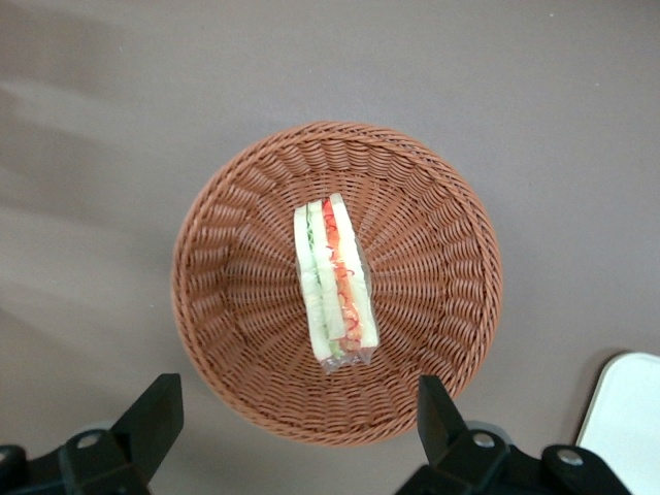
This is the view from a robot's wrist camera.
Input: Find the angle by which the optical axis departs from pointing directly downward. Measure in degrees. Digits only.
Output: 6
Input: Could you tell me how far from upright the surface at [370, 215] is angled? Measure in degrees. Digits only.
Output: 82
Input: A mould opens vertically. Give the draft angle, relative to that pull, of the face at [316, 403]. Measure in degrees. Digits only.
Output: 34
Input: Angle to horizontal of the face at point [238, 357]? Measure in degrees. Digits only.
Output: 58
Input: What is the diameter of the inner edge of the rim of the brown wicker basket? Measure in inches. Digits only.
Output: 11
